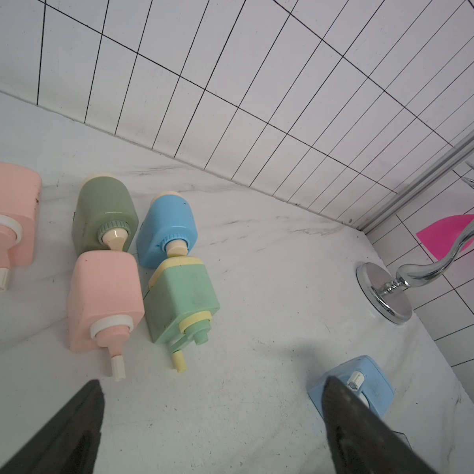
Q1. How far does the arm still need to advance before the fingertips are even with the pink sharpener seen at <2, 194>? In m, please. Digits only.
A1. 0.161

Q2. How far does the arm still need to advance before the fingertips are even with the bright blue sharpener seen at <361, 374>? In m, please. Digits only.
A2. 0.135

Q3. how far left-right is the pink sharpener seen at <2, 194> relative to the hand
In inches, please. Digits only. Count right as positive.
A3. -6.9

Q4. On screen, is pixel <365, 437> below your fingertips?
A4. Yes.

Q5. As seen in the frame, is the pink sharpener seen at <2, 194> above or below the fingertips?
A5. Above.

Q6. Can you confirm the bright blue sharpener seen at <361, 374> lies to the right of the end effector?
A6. Yes.

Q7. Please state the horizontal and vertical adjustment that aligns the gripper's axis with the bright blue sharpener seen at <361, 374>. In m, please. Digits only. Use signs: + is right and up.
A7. 0.173, -0.168

